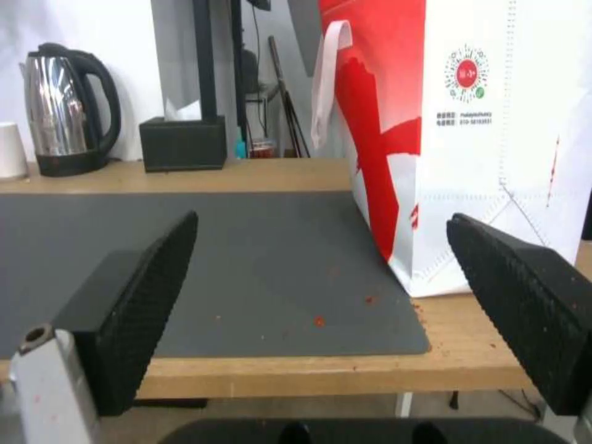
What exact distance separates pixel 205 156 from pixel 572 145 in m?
0.735

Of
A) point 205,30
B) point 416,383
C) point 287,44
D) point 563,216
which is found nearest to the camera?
point 416,383

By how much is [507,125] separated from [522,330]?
0.286m

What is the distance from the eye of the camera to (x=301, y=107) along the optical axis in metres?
2.967

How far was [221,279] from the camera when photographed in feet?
1.266

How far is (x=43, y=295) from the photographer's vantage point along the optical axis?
0.351m

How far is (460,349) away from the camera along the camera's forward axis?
0.950ft

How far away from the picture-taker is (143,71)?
843 millimetres

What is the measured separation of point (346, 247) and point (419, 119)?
18.7 centimetres

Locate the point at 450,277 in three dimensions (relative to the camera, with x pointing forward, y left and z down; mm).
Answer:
(346, -176, 48)

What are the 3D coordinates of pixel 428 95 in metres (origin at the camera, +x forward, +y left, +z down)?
(0.306, -0.134, -0.097)

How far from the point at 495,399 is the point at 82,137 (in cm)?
160.3

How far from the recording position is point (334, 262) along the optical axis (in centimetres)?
42.1

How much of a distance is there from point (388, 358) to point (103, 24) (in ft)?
3.108

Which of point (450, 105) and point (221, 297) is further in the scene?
point (221, 297)

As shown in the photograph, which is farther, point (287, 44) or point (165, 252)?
point (287, 44)

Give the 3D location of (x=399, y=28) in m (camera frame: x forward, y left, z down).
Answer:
(0.308, -0.105, -0.149)

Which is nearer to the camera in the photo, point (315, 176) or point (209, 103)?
point (315, 176)

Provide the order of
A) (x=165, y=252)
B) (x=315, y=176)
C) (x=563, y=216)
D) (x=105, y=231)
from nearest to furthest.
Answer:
(x=165, y=252) → (x=563, y=216) → (x=105, y=231) → (x=315, y=176)

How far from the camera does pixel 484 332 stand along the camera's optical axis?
306mm

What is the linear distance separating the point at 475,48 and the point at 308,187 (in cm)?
44.1

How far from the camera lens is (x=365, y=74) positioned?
1.130ft

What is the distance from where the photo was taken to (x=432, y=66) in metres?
0.301
